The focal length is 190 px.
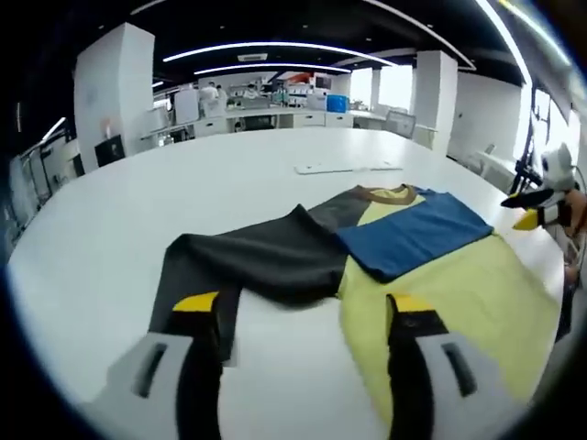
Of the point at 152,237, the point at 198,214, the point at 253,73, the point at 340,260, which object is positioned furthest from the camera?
the point at 253,73

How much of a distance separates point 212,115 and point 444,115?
4.496 meters

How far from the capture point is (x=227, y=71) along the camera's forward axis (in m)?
4.874

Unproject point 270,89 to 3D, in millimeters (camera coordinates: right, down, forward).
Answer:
(-1027, -4043, 5192)

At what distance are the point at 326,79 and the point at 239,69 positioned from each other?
306.4 centimetres

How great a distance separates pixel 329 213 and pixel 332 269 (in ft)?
0.357

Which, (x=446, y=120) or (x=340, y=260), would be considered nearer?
(x=340, y=260)

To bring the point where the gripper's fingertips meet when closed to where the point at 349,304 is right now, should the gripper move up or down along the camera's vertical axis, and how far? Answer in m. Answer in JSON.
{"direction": "down", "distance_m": 0.029}

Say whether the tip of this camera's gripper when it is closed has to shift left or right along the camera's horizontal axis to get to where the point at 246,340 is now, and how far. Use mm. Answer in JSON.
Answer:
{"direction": "left", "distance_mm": 43}

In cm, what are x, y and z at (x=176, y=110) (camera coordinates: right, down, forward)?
(-143.9, -120.5, 162.7)

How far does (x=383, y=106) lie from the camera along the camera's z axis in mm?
3165

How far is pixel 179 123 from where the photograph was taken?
1732 mm

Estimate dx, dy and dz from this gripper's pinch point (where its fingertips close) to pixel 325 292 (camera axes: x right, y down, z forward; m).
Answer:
(0.024, 0.022, 0.047)

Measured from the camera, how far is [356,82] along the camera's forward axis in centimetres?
554.0

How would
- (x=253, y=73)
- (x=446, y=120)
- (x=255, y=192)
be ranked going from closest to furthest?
(x=255, y=192) < (x=446, y=120) < (x=253, y=73)

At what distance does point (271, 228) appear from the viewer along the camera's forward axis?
0.816 ft

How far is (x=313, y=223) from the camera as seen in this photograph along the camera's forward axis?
0.248 meters

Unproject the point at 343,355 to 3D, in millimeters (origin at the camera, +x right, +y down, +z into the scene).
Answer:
(33, 110, 121)

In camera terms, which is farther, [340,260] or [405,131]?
[405,131]

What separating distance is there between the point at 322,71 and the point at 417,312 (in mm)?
7596

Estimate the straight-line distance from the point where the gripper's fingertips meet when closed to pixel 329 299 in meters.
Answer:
0.058

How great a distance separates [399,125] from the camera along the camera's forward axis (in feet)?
7.532

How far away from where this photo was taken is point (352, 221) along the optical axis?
26.2 centimetres

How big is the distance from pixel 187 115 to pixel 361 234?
92.91 inches

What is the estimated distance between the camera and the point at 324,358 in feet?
0.392

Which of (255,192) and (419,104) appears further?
(419,104)

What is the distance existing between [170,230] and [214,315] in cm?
22.1
